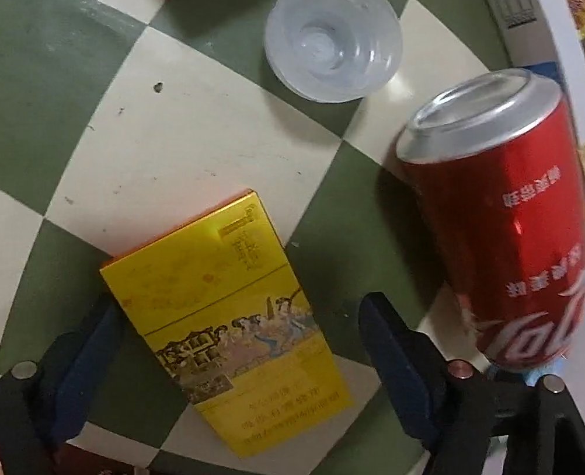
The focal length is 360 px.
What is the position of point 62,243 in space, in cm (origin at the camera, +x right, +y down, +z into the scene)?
(-5.5, 0.3, 7.4)

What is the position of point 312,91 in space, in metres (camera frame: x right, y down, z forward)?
(0.005, -0.033, 0.076)

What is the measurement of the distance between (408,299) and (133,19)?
11.1 cm

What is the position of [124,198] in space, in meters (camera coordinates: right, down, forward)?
(-0.039, -0.009, 0.077)

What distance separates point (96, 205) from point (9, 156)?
0.027 meters

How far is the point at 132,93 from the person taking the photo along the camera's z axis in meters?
0.072

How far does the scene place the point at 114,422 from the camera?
0.089m

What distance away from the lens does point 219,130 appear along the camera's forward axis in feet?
0.263

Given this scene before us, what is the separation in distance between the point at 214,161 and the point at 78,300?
0.164 feet

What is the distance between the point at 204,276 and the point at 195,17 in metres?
0.062

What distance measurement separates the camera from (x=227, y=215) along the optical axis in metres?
0.080

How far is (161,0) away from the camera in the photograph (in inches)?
2.67

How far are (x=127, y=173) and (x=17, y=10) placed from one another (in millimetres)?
55

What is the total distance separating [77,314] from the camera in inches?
3.12

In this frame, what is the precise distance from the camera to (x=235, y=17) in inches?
2.93

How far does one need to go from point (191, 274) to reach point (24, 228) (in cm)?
4.4

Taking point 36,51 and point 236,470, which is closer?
point 36,51

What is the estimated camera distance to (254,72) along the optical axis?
0.260ft

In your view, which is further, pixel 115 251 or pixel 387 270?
pixel 387 270

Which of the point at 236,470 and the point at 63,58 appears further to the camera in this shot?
the point at 236,470

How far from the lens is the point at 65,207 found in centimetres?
7.2
